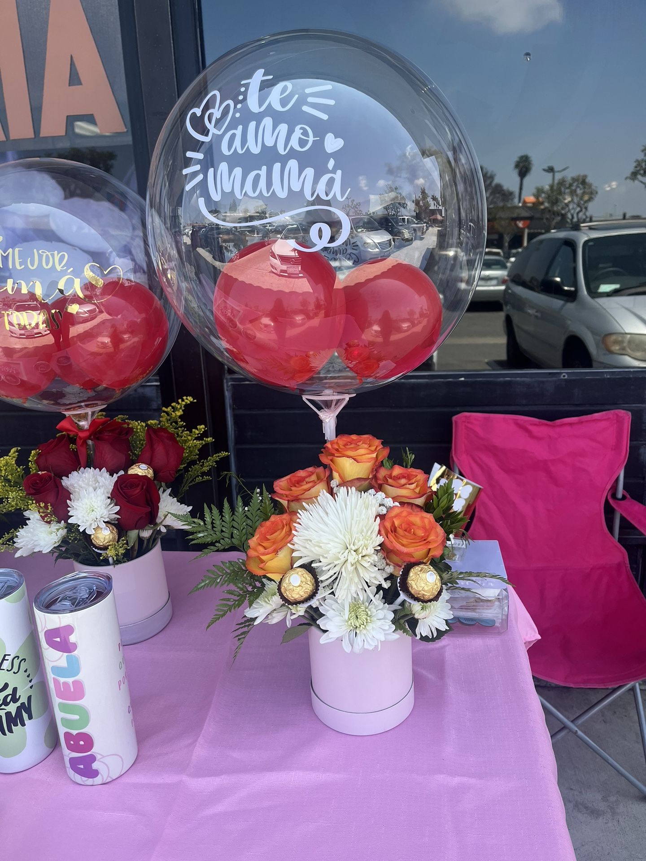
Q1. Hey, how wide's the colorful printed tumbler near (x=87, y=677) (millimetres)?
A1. 75 mm.

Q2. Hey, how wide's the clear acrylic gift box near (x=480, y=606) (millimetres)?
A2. 70 mm.

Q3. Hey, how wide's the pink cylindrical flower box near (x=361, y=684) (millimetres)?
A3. 109 mm.

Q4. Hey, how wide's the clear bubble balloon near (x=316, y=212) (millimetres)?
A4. 353 mm.

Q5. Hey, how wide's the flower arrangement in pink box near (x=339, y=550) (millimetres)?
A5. 254 mm.

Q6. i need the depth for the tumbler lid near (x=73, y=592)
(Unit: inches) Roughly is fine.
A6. 35 in.

